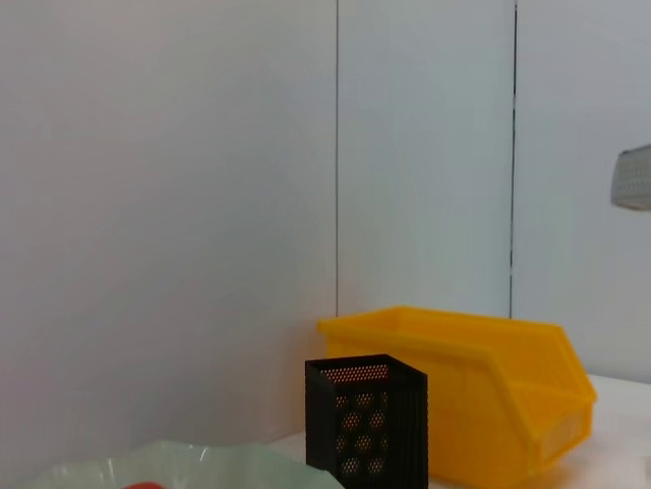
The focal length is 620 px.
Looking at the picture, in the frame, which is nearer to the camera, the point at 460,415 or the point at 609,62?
the point at 460,415

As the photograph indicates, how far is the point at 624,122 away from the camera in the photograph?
2.803 ft

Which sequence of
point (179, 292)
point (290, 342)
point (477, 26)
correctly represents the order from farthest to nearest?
point (477, 26) → point (290, 342) → point (179, 292)

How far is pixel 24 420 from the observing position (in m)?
0.43

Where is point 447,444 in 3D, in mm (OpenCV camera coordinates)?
(106, 163, 515)

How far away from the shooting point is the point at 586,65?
0.89 m

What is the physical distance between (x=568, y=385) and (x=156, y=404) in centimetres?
36.3

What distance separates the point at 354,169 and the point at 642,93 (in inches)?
17.33

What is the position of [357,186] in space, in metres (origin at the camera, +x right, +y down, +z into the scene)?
(0.043, -0.067, 0.688)

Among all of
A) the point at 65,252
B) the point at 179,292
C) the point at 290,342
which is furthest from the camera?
the point at 290,342

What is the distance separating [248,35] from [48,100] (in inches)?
7.83

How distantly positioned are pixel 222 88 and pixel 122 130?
0.11 meters

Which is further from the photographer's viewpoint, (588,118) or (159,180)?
(588,118)

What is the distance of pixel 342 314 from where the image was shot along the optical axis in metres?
0.68

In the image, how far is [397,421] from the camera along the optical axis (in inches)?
17.20

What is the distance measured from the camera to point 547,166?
0.93 meters

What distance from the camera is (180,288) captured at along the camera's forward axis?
1.713 feet

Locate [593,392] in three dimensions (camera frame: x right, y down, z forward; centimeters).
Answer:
(24.5, 13.0, 55.9)

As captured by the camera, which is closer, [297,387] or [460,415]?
[460,415]

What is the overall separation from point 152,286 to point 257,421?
181mm

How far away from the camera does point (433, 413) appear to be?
1.708 feet

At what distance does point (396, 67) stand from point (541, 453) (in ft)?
1.49

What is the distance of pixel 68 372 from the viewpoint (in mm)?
455
